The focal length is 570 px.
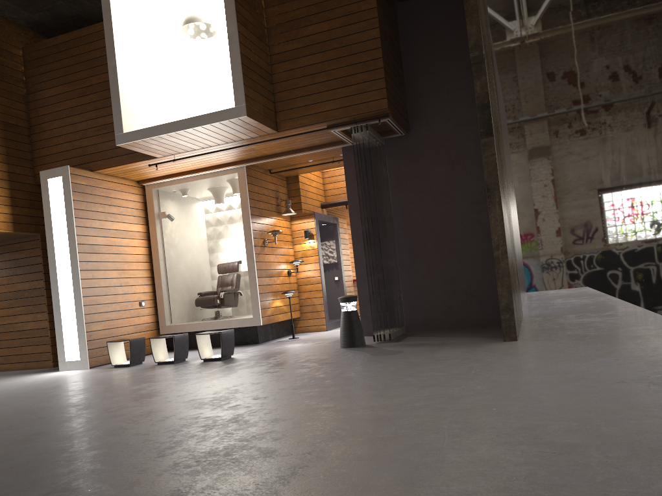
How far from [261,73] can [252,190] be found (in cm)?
245

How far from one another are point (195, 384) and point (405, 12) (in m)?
6.49

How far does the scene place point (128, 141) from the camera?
25.7 feet

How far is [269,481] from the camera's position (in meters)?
2.48

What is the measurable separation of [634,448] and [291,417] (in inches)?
80.9

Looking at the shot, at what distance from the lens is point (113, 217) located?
9.51 metres

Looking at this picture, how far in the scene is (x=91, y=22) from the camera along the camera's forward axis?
997 cm

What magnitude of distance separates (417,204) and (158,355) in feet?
14.6

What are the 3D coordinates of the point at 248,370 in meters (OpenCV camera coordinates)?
(-0.92, 1.37, 6.36)

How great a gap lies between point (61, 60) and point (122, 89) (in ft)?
7.46

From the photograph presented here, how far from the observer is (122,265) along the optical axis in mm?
9550

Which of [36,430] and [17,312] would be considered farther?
[17,312]

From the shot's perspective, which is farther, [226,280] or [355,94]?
[226,280]

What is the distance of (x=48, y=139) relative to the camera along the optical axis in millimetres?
9506

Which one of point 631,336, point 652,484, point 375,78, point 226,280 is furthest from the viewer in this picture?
point 226,280

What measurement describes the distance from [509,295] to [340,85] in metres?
3.58

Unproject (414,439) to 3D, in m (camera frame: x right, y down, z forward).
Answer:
(0.43, 0.98, 2.89)

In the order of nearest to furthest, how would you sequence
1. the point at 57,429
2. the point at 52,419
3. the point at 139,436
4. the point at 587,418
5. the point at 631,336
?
the point at 587,418 < the point at 139,436 < the point at 57,429 < the point at 52,419 < the point at 631,336

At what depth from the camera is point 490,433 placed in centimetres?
286

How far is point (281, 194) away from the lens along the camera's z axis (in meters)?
11.0

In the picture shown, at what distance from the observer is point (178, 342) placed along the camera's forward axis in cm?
801

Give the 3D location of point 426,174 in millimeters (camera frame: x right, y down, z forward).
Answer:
(1449, -1124, 8828)
